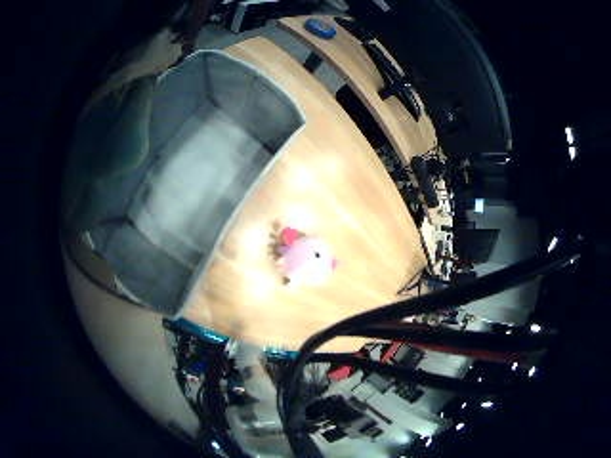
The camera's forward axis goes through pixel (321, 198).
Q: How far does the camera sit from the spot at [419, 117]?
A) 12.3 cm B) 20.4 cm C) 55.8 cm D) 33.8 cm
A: C) 55.8 cm
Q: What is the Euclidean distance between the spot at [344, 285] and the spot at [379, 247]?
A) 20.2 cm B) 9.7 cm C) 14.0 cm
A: A) 20.2 cm
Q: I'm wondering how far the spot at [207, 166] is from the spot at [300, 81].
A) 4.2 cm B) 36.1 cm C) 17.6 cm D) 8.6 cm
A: B) 36.1 cm
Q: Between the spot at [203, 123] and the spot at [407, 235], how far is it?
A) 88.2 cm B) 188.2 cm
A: A) 88.2 cm
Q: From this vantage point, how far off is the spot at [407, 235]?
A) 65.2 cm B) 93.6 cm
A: A) 65.2 cm
